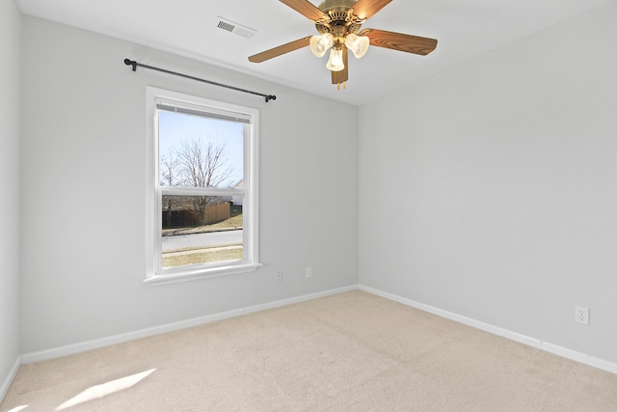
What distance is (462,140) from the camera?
3174 millimetres

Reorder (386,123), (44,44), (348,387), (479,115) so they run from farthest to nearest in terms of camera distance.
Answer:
(386,123) > (479,115) > (44,44) > (348,387)

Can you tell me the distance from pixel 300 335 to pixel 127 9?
9.46ft

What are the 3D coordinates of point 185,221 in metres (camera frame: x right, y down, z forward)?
(-1.19, 0.15, 3.12)

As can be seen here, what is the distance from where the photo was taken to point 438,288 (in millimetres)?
3389

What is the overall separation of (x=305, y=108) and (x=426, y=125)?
140cm

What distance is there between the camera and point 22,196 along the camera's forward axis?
232 centimetres

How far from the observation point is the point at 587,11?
2.32m

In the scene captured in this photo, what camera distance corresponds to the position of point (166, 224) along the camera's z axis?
9.87 ft

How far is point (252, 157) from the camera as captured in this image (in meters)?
3.47

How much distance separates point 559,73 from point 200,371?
3.46m

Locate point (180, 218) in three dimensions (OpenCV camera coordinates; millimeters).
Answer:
(-1227, 120, 3094)

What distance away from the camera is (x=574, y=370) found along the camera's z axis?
224cm

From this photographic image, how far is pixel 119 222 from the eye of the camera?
2688 mm

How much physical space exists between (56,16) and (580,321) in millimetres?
4494

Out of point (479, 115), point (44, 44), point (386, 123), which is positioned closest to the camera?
point (44, 44)

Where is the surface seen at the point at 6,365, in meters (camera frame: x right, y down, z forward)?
(-1.88, 0.99, 2.00)

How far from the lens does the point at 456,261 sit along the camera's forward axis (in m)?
3.23

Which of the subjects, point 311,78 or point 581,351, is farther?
point 311,78

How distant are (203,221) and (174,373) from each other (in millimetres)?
1447

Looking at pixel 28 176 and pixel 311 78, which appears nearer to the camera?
pixel 28 176

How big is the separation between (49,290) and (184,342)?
1.07 m
